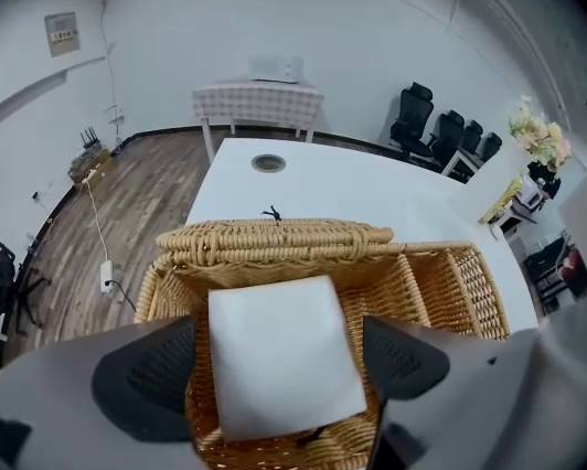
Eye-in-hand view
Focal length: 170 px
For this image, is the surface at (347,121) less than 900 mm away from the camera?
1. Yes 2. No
2
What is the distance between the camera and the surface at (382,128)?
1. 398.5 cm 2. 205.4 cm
2
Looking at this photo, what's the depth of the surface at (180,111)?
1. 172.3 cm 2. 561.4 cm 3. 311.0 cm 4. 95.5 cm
1
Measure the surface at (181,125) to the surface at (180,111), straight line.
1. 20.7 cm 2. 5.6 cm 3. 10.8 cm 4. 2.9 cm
1
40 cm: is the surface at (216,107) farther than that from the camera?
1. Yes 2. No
1
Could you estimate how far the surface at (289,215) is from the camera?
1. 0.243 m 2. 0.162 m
1
